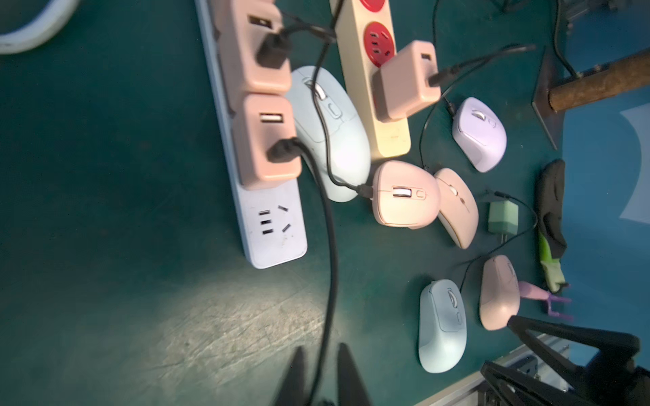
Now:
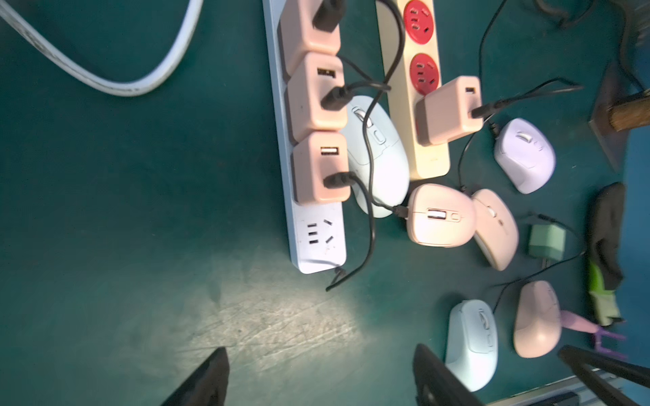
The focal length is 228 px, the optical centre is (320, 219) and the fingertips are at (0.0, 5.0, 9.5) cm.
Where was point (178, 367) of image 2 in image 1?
[110, 401]
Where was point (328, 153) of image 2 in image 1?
[270, 121]
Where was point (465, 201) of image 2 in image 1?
[429, 178]
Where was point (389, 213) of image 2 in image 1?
[354, 195]
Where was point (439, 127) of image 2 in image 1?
[397, 99]
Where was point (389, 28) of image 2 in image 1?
out of view
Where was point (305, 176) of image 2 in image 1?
[245, 150]
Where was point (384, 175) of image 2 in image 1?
[343, 153]
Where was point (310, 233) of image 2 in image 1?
[263, 222]
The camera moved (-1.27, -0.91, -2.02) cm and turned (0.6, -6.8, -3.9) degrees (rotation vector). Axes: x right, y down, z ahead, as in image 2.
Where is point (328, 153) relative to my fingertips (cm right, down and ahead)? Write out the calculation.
Match in image 1: (270, 121)
Lens distortion: small
Without the rotation = (270, 121) rotated by (-0.6, 6.8, 3.9) degrees = (304, 123)
Disparity in y = 123 − 153 = -30 px
Pixels from centre = 123 − 219 = -96 px
Depth = (focal length × move down − pixels from centre × move ahead) ÷ disparity = (228 × (-0.91) − (-96) × (-2.02)) ÷ (-30) = (-207.48 − 193.92) ÷ (-30) = -401.4 ÷ (-30) = 13.4 cm
Right of the camera ≈ 0.4 cm
Down from the camera ≈ -3.6 cm
From the fingertips = (right, down, depth) − fingertips = (0.4, -3.6, 13.4) − (0.0, 5.0, 9.5) = (0.4, -8.6, 3.9) cm
Between the fingers? no
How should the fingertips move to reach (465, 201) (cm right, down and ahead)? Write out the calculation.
Match in image 1: (429, 178)
Lens distortion: small, but non-square pixels can throw off triangulation
Depth by eye ≈ 23.2 cm
Right of the camera = (x − centre x) × depth ÷ focal length = (465 − 320) × 23.2 ÷ 228 = 14.8 cm
Down from the camera = (y − centre y) × depth ÷ focal length = (201 − 219) × 23.2 ÷ 228 = -1.8 cm
From the fingertips = (right, down, depth) − fingertips = (14.8, -1.8, 23.2) − (0.0, 5.0, 9.5) = (14.8, -6.8, 13.7) cm
Between the fingers? no
